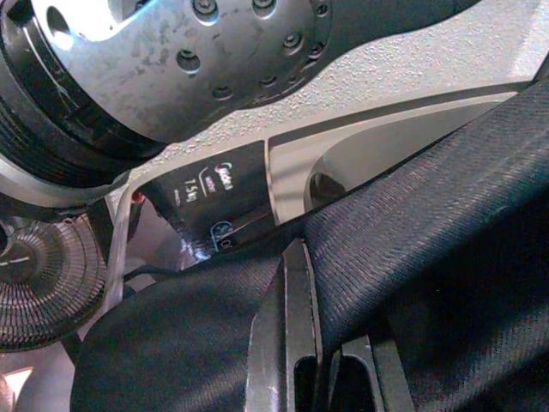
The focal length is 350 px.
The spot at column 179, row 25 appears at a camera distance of 3.5 inches.
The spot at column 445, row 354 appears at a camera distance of 3.5 inches.
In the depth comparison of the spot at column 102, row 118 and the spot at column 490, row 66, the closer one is the spot at column 102, row 118.
